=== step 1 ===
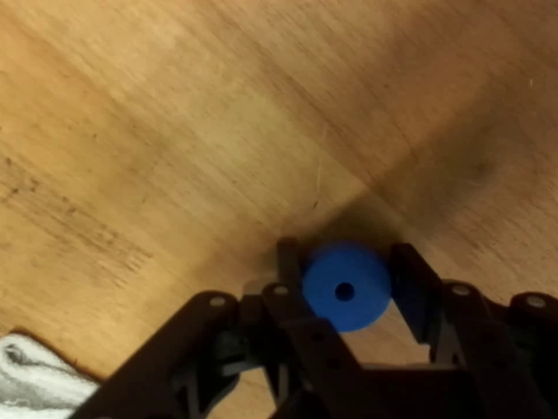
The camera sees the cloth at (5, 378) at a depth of 7.2 inches.
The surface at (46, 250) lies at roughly 6.9 inches from the camera.
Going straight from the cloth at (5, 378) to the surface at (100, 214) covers 3.4 inches.
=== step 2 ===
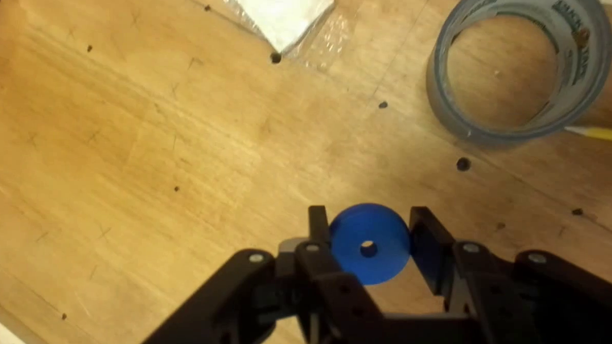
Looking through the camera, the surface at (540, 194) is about 10.0 inches away.
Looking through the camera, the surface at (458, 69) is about 10.3 inches away.
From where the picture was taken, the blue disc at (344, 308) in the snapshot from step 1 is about 6.5 inches away.
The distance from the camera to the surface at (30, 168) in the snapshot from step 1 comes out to 6.5 inches.
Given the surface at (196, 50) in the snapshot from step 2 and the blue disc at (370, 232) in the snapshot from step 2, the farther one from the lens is the surface at (196, 50) in the snapshot from step 2.
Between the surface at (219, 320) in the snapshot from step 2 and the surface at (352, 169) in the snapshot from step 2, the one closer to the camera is the surface at (219, 320) in the snapshot from step 2.
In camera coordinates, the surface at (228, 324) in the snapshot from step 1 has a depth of 4.4 inches.
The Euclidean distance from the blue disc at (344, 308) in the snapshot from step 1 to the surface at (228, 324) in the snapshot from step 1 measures 2.6 inches.
